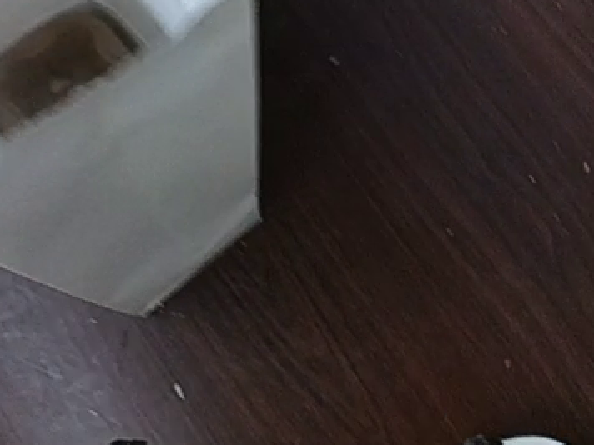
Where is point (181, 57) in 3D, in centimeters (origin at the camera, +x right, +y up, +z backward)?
(-3.2, 4.6, -15.1)

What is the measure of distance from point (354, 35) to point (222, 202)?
0.213 meters

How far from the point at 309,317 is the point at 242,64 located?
239 mm

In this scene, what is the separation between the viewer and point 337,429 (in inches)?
14.64

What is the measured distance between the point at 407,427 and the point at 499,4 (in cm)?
35.9

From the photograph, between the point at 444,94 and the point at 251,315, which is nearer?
the point at 251,315

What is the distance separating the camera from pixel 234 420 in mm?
370

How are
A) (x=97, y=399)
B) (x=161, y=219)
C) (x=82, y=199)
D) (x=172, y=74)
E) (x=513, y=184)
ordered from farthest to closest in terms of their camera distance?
(x=513, y=184) → (x=97, y=399) → (x=161, y=219) → (x=82, y=199) → (x=172, y=74)

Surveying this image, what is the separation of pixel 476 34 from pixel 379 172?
15.5 centimetres

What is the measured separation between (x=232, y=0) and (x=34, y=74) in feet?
1.077

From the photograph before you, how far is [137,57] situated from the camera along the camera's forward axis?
5.47 inches

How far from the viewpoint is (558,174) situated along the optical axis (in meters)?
0.420

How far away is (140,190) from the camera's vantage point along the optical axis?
0.209 m

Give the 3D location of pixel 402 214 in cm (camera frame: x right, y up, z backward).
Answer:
(7.7, 0.6, -40.7)

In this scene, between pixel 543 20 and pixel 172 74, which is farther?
pixel 543 20

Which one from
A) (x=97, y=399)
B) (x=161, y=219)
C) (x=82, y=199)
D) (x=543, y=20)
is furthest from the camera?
(x=543, y=20)

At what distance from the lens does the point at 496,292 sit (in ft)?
1.304

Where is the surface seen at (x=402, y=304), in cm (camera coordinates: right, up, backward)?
(7.4, -5.8, -39.2)

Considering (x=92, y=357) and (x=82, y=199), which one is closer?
(x=82, y=199)

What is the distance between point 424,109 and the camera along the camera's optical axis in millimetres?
426

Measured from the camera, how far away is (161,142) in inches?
7.40

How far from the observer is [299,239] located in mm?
399

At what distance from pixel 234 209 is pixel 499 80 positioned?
0.828 feet
